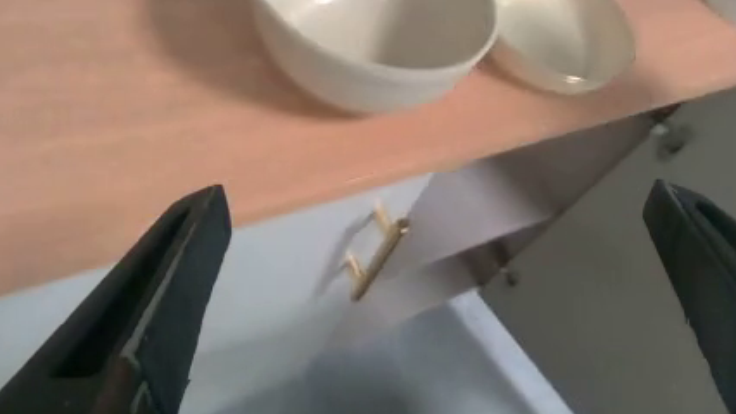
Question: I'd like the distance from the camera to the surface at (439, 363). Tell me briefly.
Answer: Measured from the camera, the surface at (439, 363) is 1079 millimetres away.

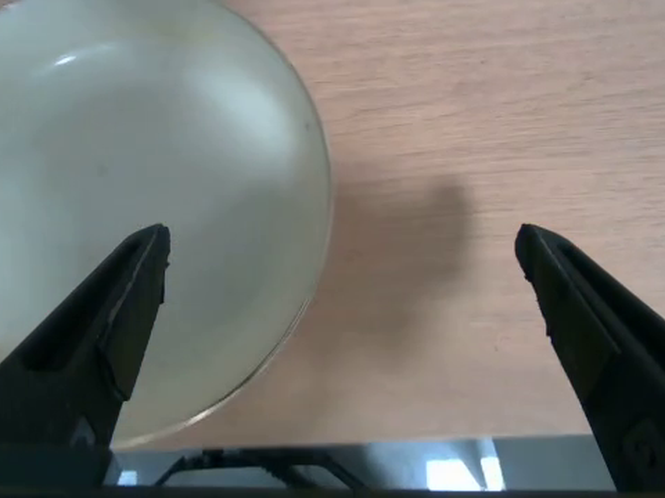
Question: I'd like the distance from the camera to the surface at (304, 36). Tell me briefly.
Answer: Measured from the camera, the surface at (304, 36) is 175 millimetres away.

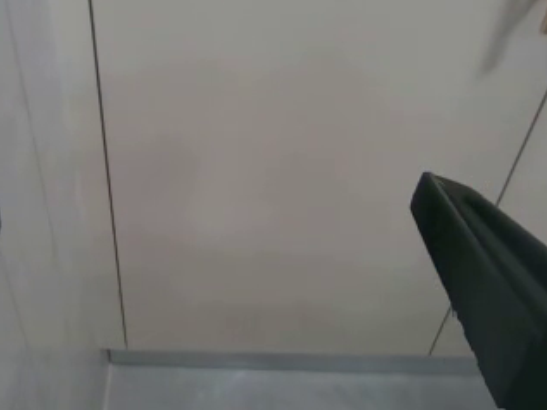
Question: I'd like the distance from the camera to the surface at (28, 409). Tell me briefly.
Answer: Measured from the camera, the surface at (28, 409) is 383 millimetres away.

